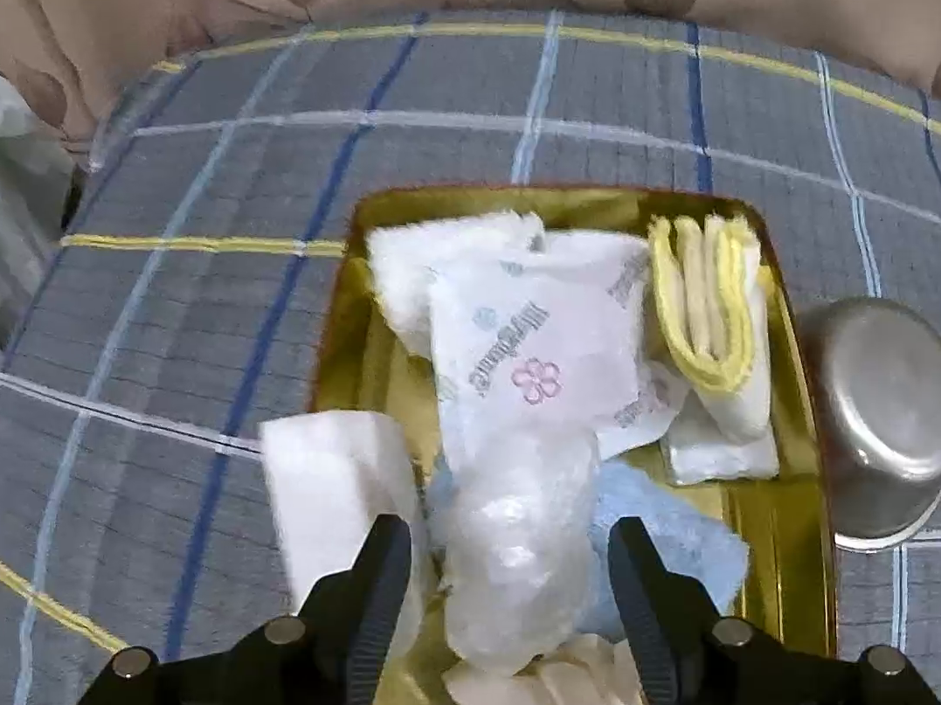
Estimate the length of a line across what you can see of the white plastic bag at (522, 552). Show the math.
True size ≈ 4.2 cm
Opposite edges: (445, 548), (592, 556)
Apparent size = √((592 − 445)² + (556 − 548)²) = 147 px
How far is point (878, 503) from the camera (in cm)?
17.9
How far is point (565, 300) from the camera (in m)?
0.17
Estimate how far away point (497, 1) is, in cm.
34.2
